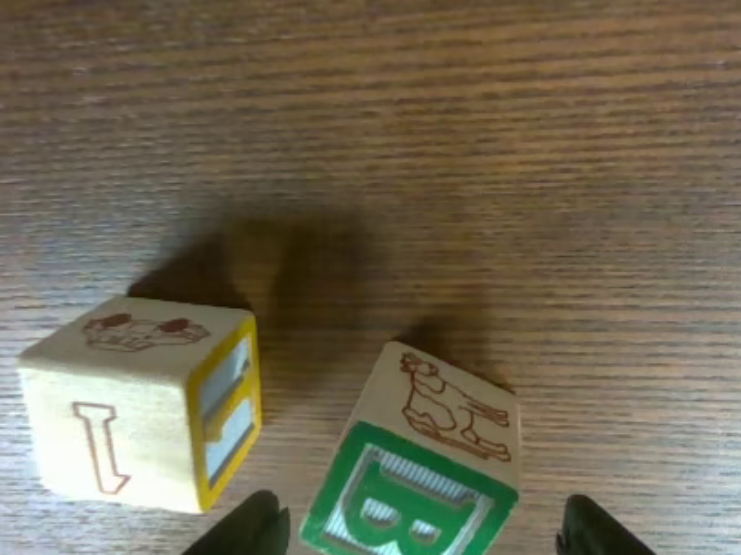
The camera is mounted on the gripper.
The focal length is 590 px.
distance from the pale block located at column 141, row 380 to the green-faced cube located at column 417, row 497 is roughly 4.9 cm
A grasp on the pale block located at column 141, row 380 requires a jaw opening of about 4.3 cm.
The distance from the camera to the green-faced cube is 9.6 cm.
